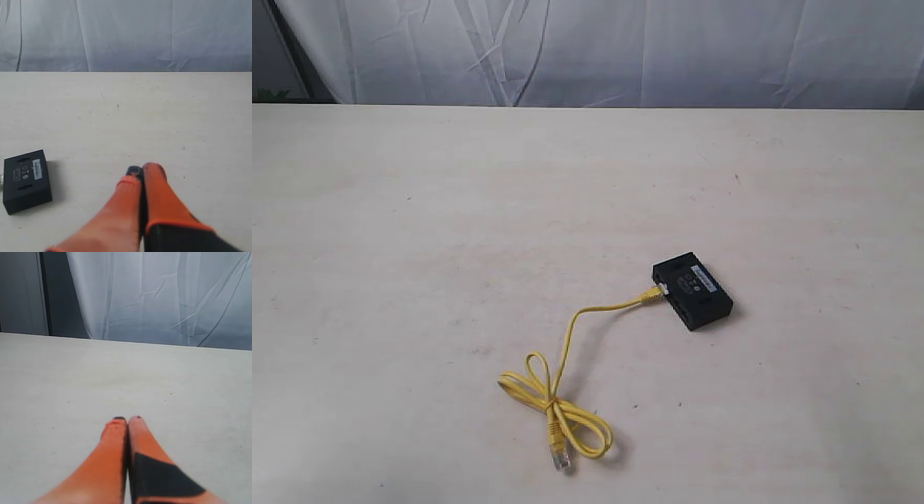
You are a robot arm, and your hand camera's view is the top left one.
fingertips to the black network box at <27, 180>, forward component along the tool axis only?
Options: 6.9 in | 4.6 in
6.9 in

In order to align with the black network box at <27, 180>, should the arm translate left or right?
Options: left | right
left

